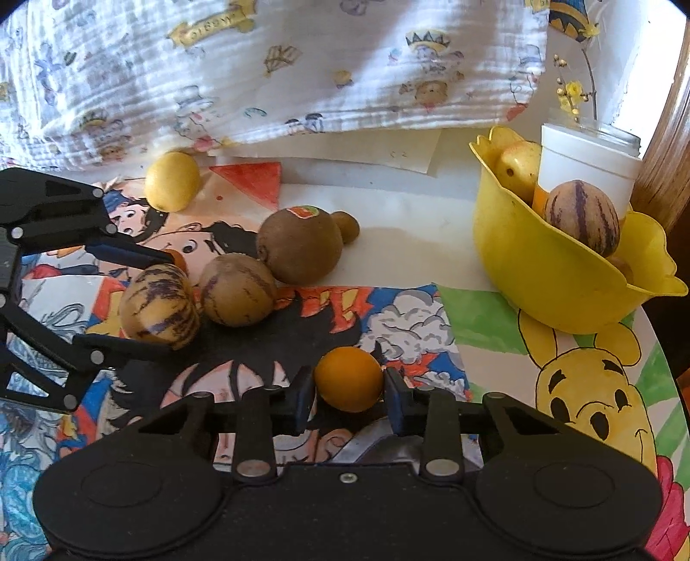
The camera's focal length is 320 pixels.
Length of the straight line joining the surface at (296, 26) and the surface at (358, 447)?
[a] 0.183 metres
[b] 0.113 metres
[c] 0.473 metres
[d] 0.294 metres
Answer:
[d] 0.294 metres
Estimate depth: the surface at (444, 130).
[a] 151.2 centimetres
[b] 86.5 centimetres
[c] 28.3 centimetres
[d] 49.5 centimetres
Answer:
[c] 28.3 centimetres
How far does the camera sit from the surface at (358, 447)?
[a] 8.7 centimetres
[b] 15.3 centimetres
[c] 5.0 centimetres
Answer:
[b] 15.3 centimetres
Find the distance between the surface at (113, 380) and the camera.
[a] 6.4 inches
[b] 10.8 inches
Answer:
[a] 6.4 inches
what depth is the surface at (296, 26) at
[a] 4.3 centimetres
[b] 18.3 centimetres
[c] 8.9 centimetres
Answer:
[b] 18.3 centimetres
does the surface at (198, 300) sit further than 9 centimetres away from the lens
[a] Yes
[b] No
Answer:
[a] Yes
